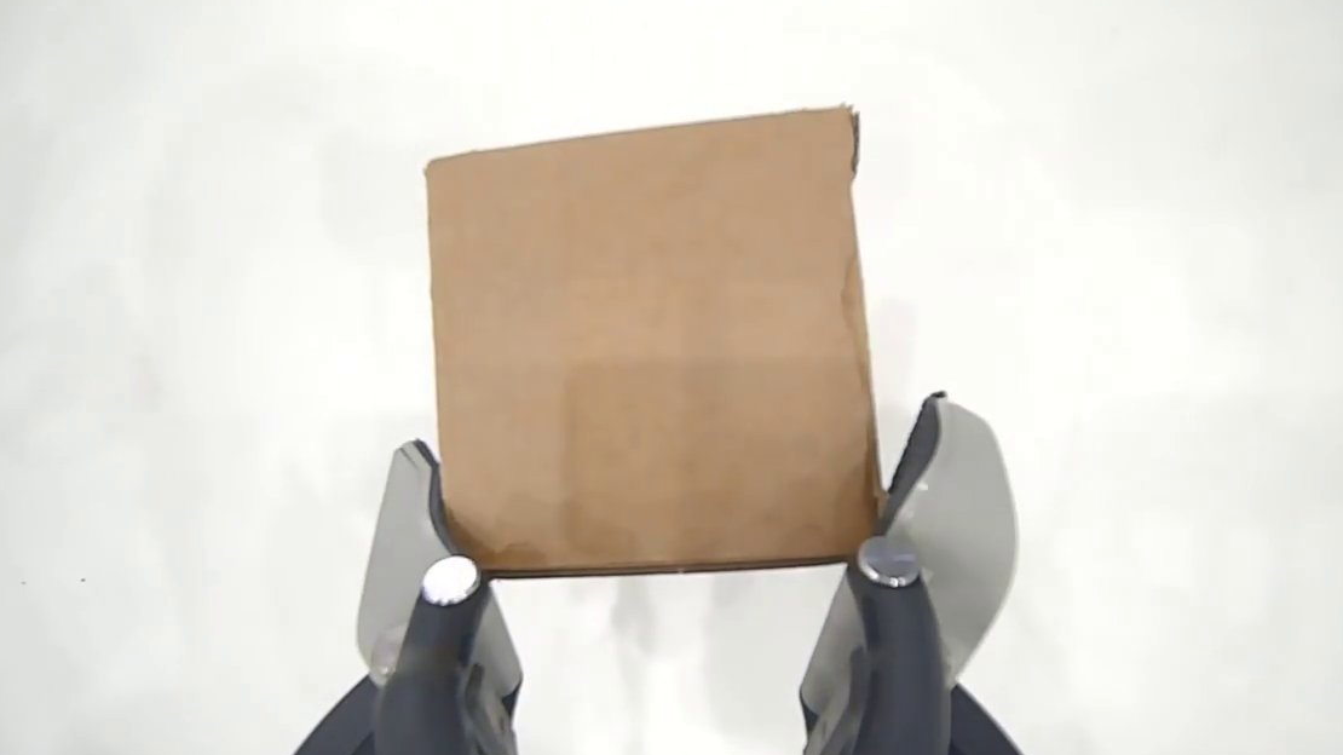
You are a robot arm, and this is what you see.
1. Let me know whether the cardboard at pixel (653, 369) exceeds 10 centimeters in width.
no
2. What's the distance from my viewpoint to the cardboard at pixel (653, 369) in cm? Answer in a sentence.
In this image, the depth of the cardboard at pixel (653, 369) is roughly 10.4 centimeters.
